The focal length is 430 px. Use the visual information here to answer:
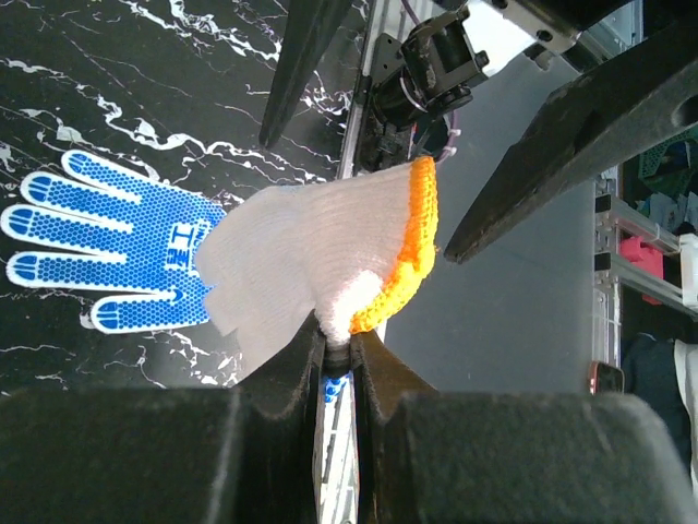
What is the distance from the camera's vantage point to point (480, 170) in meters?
0.62

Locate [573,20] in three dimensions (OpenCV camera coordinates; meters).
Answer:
(0.082, -0.086, 0.149)

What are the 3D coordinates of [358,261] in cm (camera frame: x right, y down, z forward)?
(0.5, -0.1, 12.7)

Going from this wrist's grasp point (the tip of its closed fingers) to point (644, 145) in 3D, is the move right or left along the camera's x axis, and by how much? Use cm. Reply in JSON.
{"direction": "right", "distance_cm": 8.3}

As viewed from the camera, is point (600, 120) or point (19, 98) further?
point (19, 98)

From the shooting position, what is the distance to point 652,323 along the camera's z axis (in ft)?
2.77

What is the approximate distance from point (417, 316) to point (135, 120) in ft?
1.19

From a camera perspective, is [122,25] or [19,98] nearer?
[19,98]

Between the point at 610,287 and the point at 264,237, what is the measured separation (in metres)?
0.77

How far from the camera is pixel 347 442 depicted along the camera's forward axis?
1.465 ft

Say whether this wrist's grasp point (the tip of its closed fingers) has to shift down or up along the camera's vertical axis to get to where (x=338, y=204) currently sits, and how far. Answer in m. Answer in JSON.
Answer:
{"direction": "up", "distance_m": 0.040}

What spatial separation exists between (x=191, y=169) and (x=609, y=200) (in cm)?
72.3

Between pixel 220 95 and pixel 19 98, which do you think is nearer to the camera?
pixel 19 98

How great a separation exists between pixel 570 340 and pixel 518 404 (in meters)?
0.73

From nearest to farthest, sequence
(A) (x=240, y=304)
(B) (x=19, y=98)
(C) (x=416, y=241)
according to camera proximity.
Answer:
(C) (x=416, y=241), (A) (x=240, y=304), (B) (x=19, y=98)

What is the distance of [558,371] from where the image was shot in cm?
64.2

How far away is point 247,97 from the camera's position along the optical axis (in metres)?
0.45

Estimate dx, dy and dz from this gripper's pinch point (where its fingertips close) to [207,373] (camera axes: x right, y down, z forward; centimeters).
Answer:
(-12.0, 7.9, 23.7)

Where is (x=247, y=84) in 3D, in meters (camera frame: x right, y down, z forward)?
(-0.099, -0.192, 0.450)

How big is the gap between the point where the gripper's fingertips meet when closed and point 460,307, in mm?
439

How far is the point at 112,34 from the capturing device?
0.39 m

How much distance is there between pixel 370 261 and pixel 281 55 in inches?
2.52

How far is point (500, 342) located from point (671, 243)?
54.6 cm

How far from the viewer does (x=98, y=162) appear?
0.36 m

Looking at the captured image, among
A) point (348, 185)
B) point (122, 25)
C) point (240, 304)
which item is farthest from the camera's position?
point (122, 25)

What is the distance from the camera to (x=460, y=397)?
0.03m

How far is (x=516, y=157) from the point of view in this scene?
0.471 ft
